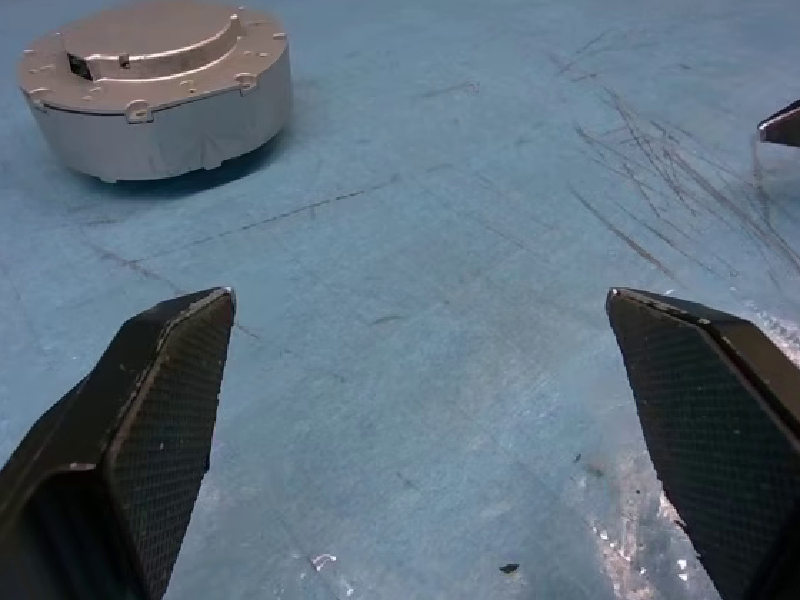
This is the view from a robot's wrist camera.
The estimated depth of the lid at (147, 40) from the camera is 20 cm.
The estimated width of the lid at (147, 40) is 9 cm.
